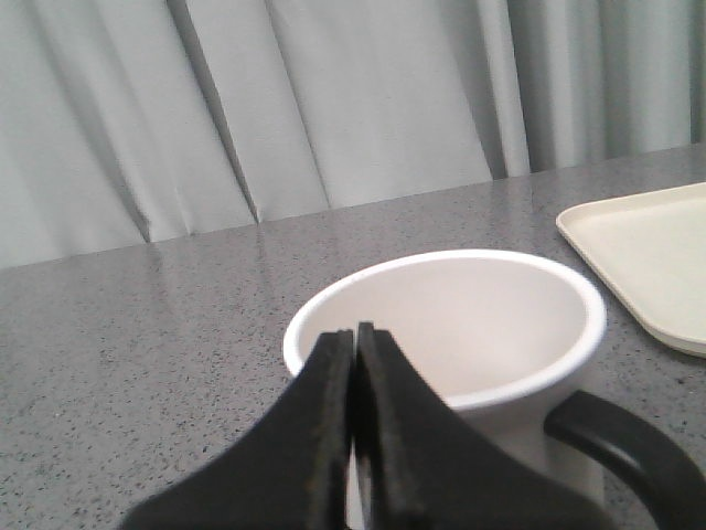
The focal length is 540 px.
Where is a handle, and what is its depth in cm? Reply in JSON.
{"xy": [594, 425], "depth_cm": 12.2}
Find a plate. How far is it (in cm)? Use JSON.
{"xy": [643, 240], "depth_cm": 38.1}
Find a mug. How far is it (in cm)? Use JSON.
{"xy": [501, 328], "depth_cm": 20.1}
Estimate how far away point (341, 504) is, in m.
0.078
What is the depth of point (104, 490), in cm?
25.3
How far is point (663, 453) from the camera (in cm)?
11.1
